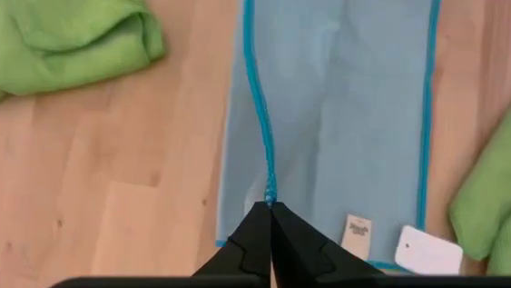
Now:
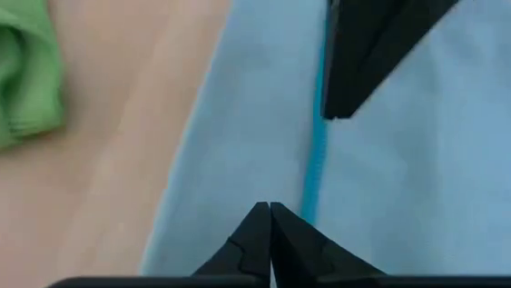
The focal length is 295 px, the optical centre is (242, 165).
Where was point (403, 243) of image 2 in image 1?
[326, 88]
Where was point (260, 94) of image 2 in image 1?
[252, 23]
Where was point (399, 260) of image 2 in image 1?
[323, 96]
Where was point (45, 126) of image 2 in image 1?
[159, 55]
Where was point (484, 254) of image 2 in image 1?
[370, 90]
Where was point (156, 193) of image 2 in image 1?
[210, 78]
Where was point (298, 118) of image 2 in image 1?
[272, 33]
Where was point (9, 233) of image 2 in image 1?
[156, 100]
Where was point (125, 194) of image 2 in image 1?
[197, 80]
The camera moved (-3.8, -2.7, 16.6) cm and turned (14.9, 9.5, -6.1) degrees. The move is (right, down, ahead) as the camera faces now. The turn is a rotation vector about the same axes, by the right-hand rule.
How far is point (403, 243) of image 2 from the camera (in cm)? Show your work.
Match in image 1: (326, 88)
Lens distortion: small
Corrected for the turn = (326, 88) rotated by (-14.9, -9.5, 6.1) degrees = (276, 174)
Shift in x = 276 - 403 = -127 px
Pixels from centre = 276 - 242 = 34 px
Depth = (focal length * move right - pixels from centre * move ahead) / shift = (295 * (-3.8) - 34 * 16.6) / (-127) = (-1121 - 564.4) / (-127) = -1685.4 / (-127) = 13.3 cm
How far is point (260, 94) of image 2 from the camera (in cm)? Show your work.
Match in image 1: (252, 23)
Lens distortion: small
Corrected for the turn = (252, 23) rotated by (-14.9, -9.5, 6.1) degrees = (214, 107)
Shift in x = 214 - 260 = -46 px
Pixels from centre = 214 - 242 = -28 px
Depth = (focal length * move right - pixels from centre * move ahead) / shift = (295 * (-3.8) - (-28) * 16.6) / (-46) = (-1121 - (-464.8)) / (-46) = -656.2 / (-46) = 14.3 cm
